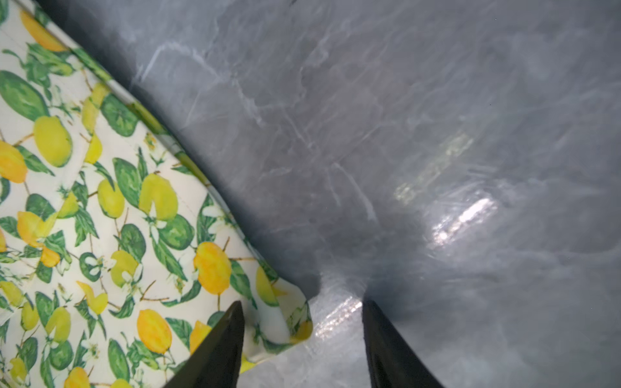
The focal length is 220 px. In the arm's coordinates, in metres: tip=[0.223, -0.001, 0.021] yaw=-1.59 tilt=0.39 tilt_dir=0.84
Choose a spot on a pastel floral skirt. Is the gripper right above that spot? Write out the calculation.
Pastel floral skirt: at (130, 259)
Going straight down, the gripper lands at: (302, 306)
Gap right in the picture ≈ -0.101 m
Gap up in the picture ≈ 0.006 m
Picture right, in the arm's axes = (cos(yaw), sin(yaw)) = (cos(-1.59), sin(-1.59)) = (-0.019, -1.000)
Picture up, in the arm's axes = (-sin(yaw), cos(yaw)) = (1.000, -0.019)
Move = gap right · picture right + gap up · picture up = -0.101 · (-0.019, -1.000) + 0.006 · (1.000, -0.019) = (0.008, 0.101) m
New position = tip + move = (0.223, -0.001) + (0.008, 0.101) = (0.231, 0.100) m
Length of the move = √(0.008² + 0.101²) = 0.101 m
Lined up (within 0.02 m)? 0.101 ≥ 0.02, so no
